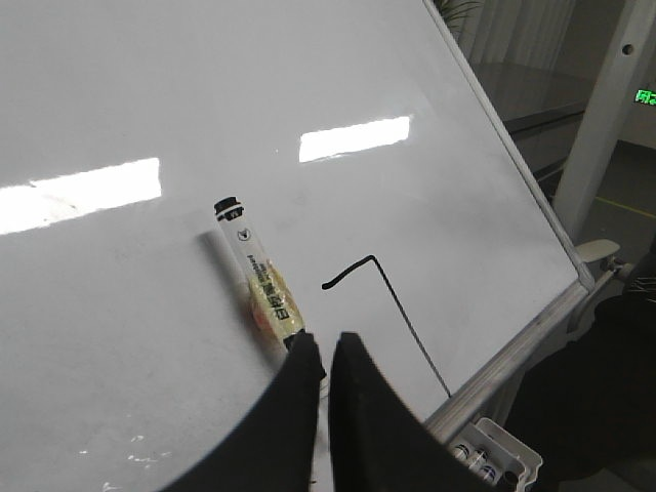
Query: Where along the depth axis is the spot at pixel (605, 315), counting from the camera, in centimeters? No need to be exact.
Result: 113 centimeters
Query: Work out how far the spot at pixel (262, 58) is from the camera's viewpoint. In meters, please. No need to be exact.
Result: 0.38 meters
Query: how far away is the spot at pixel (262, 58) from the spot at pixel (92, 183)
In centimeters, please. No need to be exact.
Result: 17 centimeters
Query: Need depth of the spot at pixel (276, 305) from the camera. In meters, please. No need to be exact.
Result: 0.28 meters
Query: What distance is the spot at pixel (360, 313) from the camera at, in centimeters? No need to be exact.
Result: 34 centimeters
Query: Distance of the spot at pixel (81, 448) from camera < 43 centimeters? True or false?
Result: true
